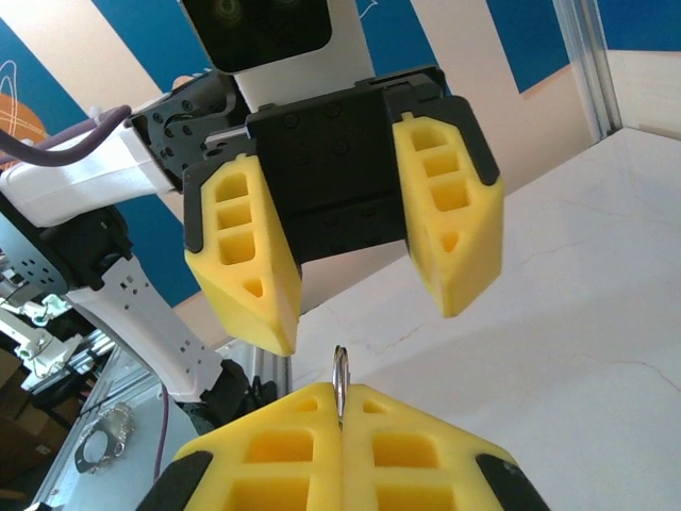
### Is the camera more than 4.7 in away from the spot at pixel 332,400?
No

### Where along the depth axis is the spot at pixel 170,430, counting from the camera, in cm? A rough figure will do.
~74 cm

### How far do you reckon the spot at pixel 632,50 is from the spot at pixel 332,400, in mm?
~806 mm

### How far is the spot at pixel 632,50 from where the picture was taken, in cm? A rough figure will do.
~65 cm

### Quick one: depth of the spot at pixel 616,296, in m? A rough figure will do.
~0.48 m

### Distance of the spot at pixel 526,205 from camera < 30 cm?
No

